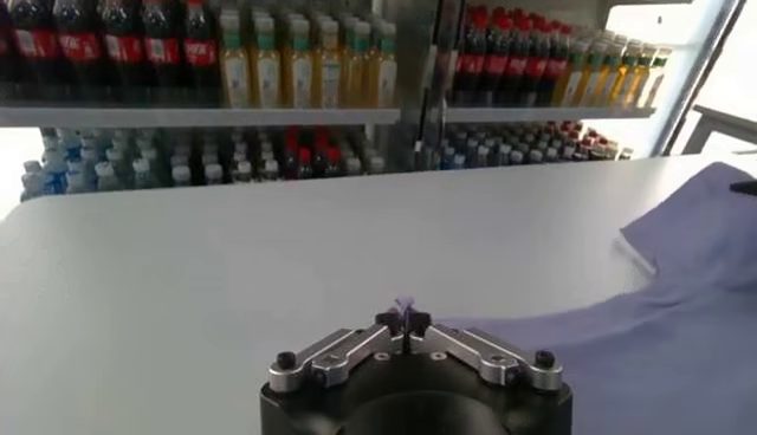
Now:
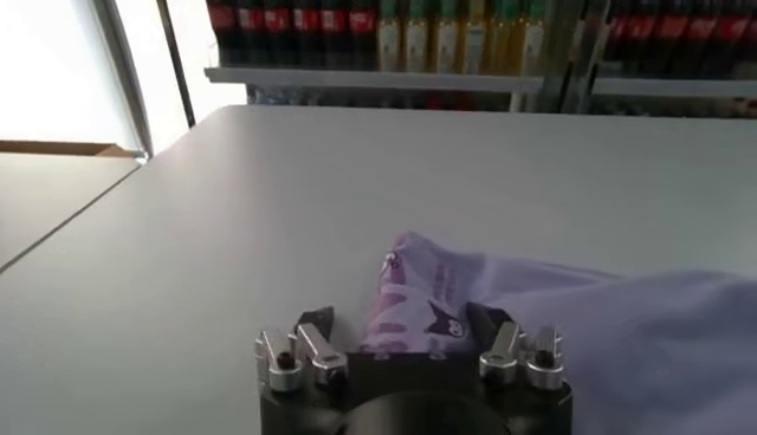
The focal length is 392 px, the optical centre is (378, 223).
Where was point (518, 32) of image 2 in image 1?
[372, 65]
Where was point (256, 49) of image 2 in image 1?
[53, 83]
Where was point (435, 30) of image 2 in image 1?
[288, 63]
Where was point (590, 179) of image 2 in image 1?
[509, 255]
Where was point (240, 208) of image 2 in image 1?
[112, 412]
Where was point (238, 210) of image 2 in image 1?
[109, 419]
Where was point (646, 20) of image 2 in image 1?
[477, 59]
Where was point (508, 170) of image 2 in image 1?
[433, 258]
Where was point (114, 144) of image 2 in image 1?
out of view
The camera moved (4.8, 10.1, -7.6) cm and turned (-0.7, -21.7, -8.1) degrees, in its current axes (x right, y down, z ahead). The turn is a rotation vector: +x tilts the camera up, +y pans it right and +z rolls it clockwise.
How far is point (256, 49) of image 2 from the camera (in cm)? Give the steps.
In image 1: (53, 83)
Lens distortion: small
Without the rotation = (53, 83) rotated by (0.7, 21.7, 8.1) degrees = (267, 77)
Shift in y = 77 - 49 = 28 px
Pixels from centre = 77 - 223 = -146 px
Depth = (focal length × move down - pixels from centre × move ahead) / shift = (392 × 10.1 - (-146) × (-7.6)) / 28 = (3959.2 - 1109.6) / 28 = 2849.6 / 28 = 101.8 cm
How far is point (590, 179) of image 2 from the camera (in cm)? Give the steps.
In image 1: (509, 255)
Lens distortion: small
Without the rotation = (509, 255) rotated by (0.7, 21.7, 8.1) degrees = (700, 292)
Shift in y = 292 - 179 = 113 px
Pixels from centre = 292 - 223 = 69 px
Depth = (focal length × move down - pixels from centre × move ahead) / shift = (392 × 10.1 - 69 × (-7.6)) / 113 = (3959.2 - (-524.4)) / 113 = 4483.6 / 113 = 39.7 cm
